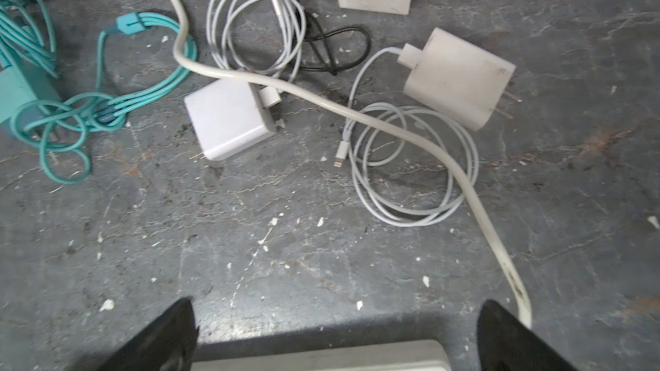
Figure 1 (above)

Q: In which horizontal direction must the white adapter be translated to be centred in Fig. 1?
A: Left.
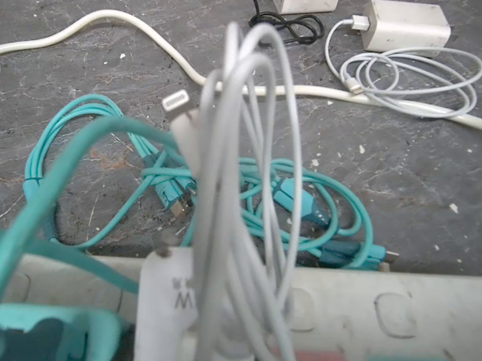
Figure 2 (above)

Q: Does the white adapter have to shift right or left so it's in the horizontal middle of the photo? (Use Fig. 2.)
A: Left.
